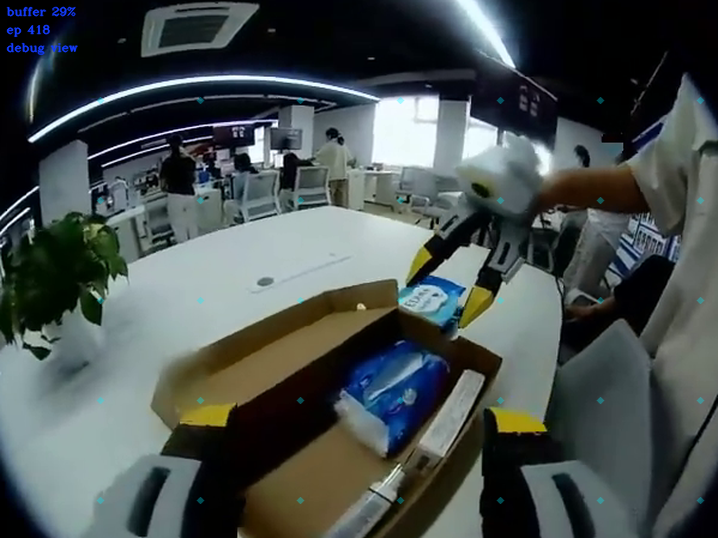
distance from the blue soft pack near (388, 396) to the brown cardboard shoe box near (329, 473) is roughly 11 centimetres
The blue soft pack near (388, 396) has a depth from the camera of 23 centimetres.
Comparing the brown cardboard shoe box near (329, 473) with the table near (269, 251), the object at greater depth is the table.
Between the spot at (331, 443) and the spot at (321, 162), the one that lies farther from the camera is the spot at (321, 162).
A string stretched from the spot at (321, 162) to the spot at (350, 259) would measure 317 centimetres.
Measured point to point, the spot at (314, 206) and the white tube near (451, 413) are 310 centimetres apart.
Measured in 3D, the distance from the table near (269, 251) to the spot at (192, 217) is 221 centimetres.
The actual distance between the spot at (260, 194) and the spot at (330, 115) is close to 412 centimetres.
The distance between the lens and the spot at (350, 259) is 68 centimetres.
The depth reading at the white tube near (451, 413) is 20 centimetres.
